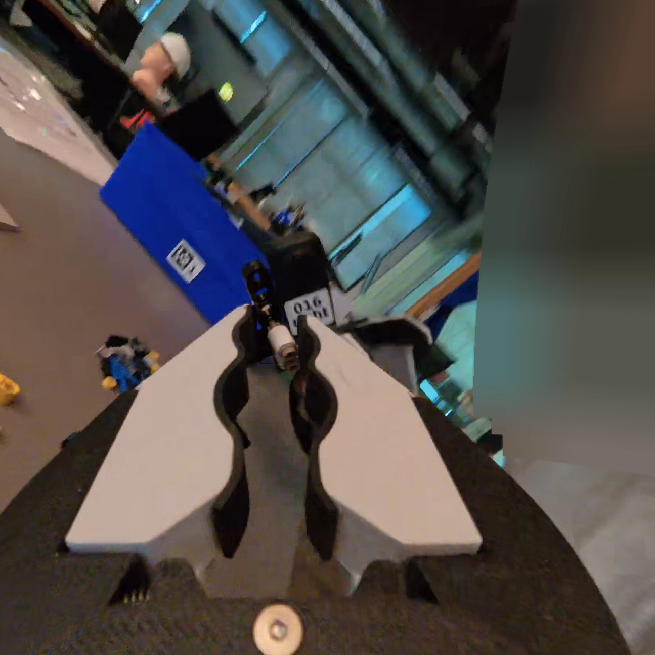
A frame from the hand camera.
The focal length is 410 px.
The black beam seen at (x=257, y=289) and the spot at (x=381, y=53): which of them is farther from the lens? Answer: the spot at (x=381, y=53)
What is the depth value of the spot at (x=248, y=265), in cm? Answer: approx. 13 cm
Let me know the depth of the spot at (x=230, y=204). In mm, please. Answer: approx. 513 mm
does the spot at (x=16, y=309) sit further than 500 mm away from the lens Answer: nope
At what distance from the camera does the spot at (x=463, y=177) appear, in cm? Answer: approx. 534 cm
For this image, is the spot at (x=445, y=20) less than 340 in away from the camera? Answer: yep
